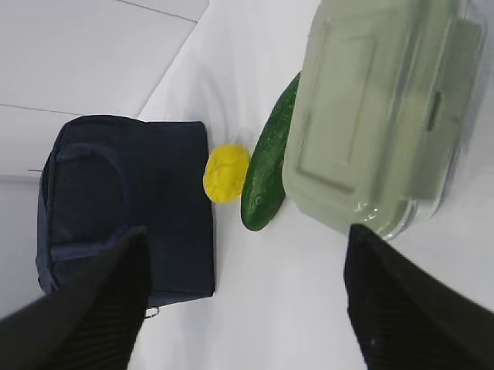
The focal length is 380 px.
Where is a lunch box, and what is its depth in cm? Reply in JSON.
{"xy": [370, 108], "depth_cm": 19.5}
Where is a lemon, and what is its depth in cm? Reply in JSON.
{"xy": [225, 173], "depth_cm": 39.9}
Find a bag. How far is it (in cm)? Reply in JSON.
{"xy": [123, 201], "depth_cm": 39.2}
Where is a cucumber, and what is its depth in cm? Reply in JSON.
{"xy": [266, 165], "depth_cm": 32.1}
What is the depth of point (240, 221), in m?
0.429
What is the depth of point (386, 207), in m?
0.187
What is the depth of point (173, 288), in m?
0.446
